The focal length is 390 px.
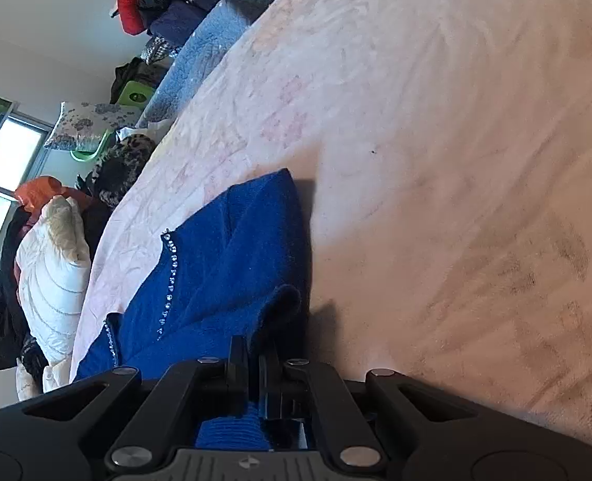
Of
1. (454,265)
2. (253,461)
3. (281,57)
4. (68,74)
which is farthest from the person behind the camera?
(68,74)

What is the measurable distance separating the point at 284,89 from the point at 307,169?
3.49 inches

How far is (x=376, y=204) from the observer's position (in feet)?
0.503

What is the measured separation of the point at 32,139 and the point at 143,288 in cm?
235.2

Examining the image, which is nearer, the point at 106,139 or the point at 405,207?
the point at 405,207

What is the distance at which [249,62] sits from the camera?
1.122 feet

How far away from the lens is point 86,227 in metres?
0.707

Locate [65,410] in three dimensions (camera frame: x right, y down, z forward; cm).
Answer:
(-4.9, 3.7, 6.8)

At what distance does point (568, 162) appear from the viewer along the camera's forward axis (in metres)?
0.091

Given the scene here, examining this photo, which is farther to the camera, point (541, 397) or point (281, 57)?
point (281, 57)

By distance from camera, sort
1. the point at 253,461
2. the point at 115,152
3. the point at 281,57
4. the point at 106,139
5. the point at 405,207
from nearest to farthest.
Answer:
the point at 253,461 → the point at 405,207 → the point at 281,57 → the point at 115,152 → the point at 106,139

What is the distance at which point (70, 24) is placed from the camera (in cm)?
194.2

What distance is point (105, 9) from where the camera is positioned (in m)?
1.883

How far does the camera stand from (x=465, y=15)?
138 millimetres

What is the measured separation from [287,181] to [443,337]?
0.383 feet

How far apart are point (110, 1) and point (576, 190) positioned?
2548 millimetres

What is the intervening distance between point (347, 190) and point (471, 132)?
2.47 inches

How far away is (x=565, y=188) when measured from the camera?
0.090 meters

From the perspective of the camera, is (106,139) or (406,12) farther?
(106,139)

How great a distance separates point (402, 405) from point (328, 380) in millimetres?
21

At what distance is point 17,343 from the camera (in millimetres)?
855

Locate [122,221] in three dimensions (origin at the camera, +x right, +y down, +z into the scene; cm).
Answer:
(-26.5, -3.1, 55.3)

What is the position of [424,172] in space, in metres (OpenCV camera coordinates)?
(0.048, -0.025, 0.137)
